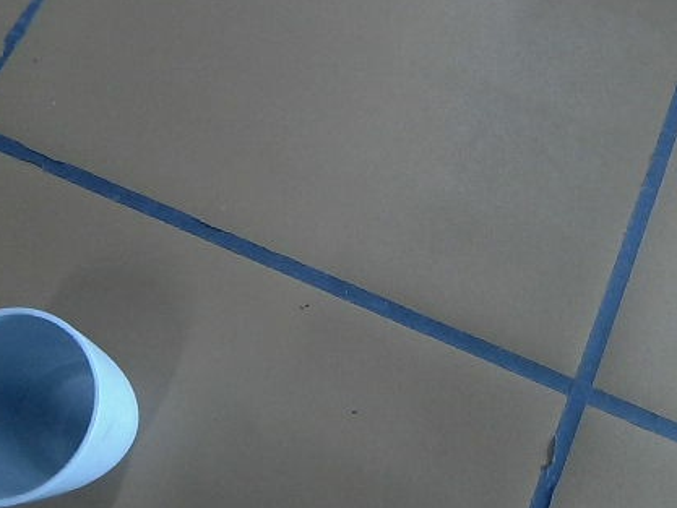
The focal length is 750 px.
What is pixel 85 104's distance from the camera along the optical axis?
46.3cm

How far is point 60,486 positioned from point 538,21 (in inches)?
14.91

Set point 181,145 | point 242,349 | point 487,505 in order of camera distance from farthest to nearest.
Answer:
point 181,145 > point 242,349 > point 487,505

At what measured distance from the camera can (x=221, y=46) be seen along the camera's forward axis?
473mm

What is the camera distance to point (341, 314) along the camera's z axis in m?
0.42

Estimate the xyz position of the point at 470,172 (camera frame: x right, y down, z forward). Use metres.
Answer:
(0.079, -0.049, 0.445)

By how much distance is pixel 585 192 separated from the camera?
17.34 inches

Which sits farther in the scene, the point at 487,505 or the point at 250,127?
the point at 250,127

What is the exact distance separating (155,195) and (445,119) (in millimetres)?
180

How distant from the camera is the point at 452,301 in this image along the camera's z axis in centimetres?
42.3

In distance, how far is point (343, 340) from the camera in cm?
41.8

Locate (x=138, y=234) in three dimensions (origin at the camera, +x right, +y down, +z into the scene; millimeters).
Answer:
(-115, -11, 438)

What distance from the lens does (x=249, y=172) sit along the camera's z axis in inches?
17.64

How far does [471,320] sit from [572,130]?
5.34 inches

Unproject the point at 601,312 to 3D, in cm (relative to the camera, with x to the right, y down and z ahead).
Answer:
(14.9, 3.3, 42.0)

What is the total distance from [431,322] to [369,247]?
56mm

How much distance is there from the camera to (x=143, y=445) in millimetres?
404

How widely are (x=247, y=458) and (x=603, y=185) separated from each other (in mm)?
257

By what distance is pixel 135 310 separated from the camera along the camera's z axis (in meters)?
0.42

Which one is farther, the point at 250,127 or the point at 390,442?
the point at 250,127

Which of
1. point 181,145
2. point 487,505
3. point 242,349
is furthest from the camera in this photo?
point 181,145

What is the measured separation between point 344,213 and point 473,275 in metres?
0.08

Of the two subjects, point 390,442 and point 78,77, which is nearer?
point 390,442
